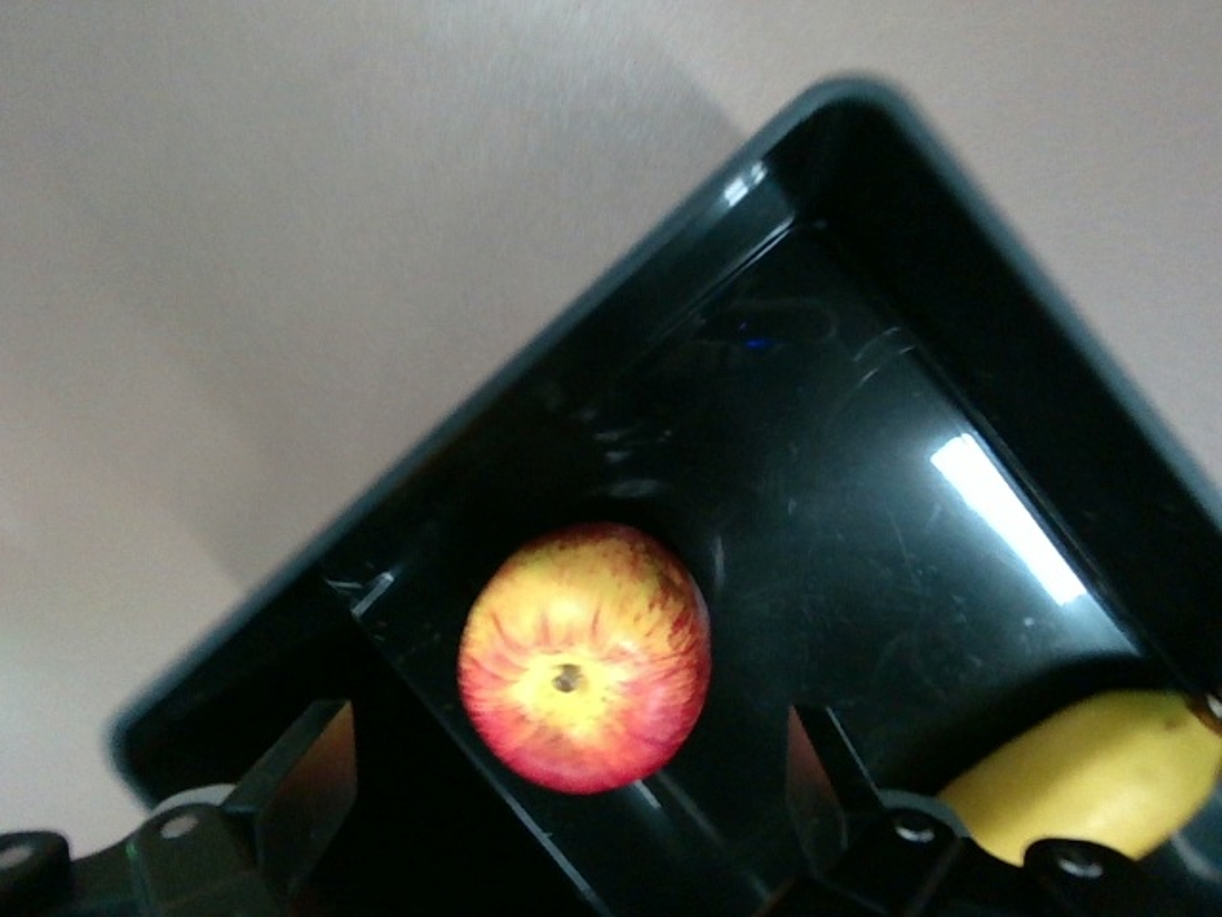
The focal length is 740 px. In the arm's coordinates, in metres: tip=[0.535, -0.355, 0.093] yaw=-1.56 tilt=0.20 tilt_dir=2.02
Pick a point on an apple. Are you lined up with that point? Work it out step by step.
Apple: pixel (583, 684)
Spot straight below the gripper: (600, 681)
Gap right in the image ≈ -0.005 m
Gap up in the image ≈ -0.002 m
Image right, in the arm's axes = (cos(yaw), sin(yaw)) = (cos(-1.56), sin(-1.56)) = (0.011, -1.000)
Image up, in the arm's axes = (-sin(yaw), cos(yaw)) = (1.000, 0.011)
Move = gap right × image right + gap up × image up = -0.005 × (0.011, -1.000) + (-0.002) × (1.000, 0.011) = (-0.002, 0.005) m
New position = tip + move = (0.535, -0.355) + (-0.002, 0.005) = (0.533, -0.350) m
Length of the move = √((-0.002)² + 0.005²) = 0.005 m
Lined up (within 0.02 m)? 0.005 < 0.02, so yes
